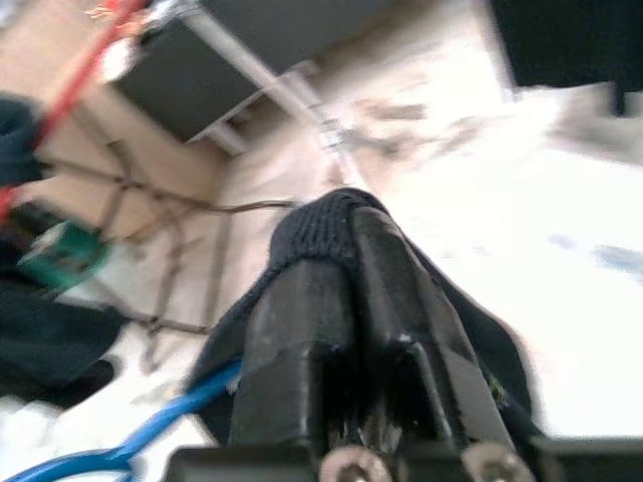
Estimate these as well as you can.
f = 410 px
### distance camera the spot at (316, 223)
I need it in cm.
7.7 cm

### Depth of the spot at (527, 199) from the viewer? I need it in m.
0.861 m

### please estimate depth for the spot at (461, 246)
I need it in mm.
895 mm

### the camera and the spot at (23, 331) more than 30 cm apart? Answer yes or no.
yes

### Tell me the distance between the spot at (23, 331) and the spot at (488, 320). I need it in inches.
23.3 in

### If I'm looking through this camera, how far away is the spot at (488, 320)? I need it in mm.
112 mm

